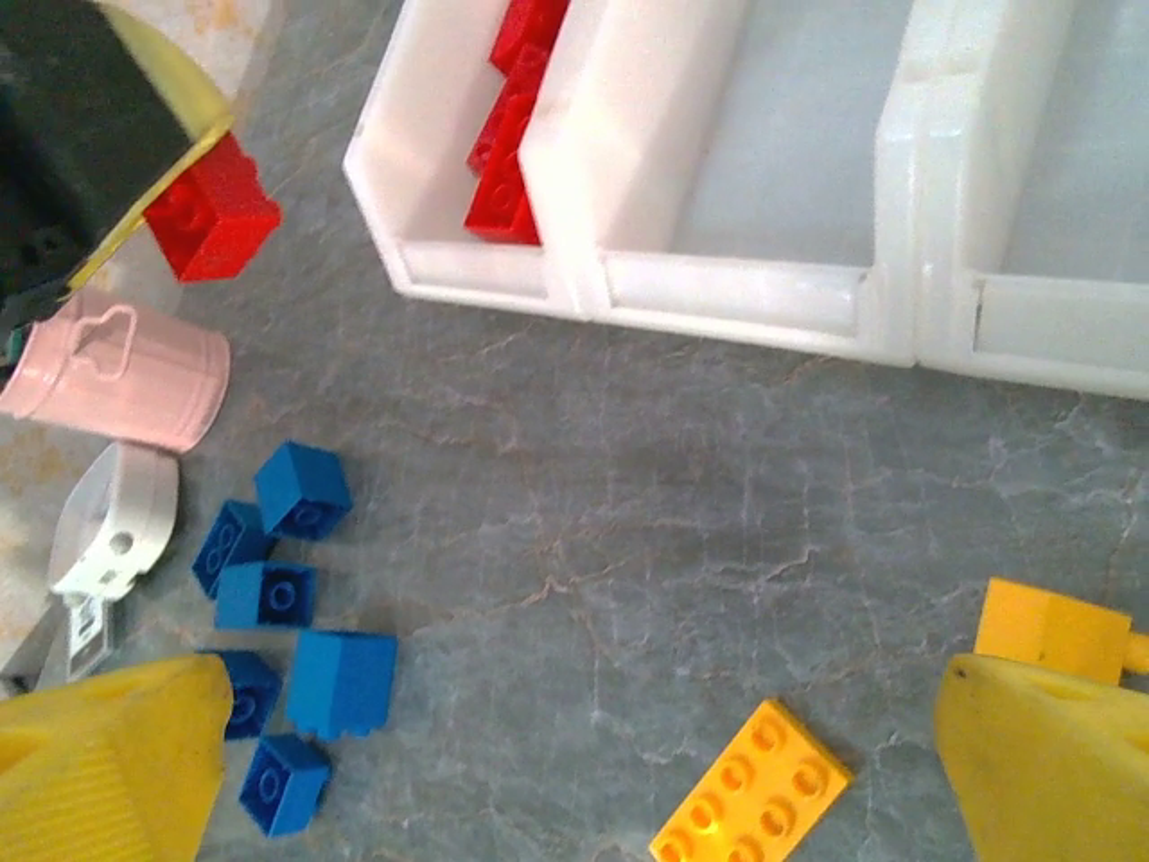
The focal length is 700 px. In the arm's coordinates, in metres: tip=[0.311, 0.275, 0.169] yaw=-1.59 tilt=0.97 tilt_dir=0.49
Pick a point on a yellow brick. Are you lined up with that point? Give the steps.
Yellow brick: at (772, 785)
Going straight down, the gripper lands at: (879, 683)
Offset right in the picture: about -0.031 m
Offset up in the picture: about -0.029 m
Picture right, in the arm's axes = (cos(yaw), sin(yaw)) = (cos(-1.59), sin(-1.59)) = (-0.019, -1.000)
Picture up, in the arm's axes = (-sin(yaw), cos(yaw)) = (1.000, -0.019)
Move = offset right * picture right + offset up * picture up = -0.031 * (-0.019, -1.000) + (-0.029) * (1.000, -0.019) = (-0.028, 0.032) m
New position = tip + move = (0.311, 0.275) + (-0.028, 0.032) = (0.283, 0.307) m
Length of the move = sqrt((-0.028)^2 + 0.032^2) = 0.043 m
Lined up (within 0.02 m)? 0.043 >= 0.02, so no
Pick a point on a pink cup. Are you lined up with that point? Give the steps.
Pink cup: at (114, 369)
Going straight down, the gripper lands at: (879, 683)
Offset right in the picture: about -0.400 m
Offset up in the picture: about 0.181 m
Picture right, in the arm's axes = (cos(yaw), sin(yaw)) = (cos(-1.59), sin(-1.59)) = (-0.019, -1.000)
Picture up, in the arm's axes = (-sin(yaw), cos(yaw)) = (1.000, -0.019)
Move = offset right * picture right + offset up * picture up = -0.400 * (-0.019, -1.000) + 0.181 * (1.000, -0.019) = (0.189, 0.397) m
New position = tip + move = (0.311, 0.275) + (0.189, 0.397) = (0.500, 0.672) m
Length of the move = sqrt(0.189^2 + 0.397^2) = 0.440 m
Lined up (within 0.02 m)? 0.440 >= 0.02, so no
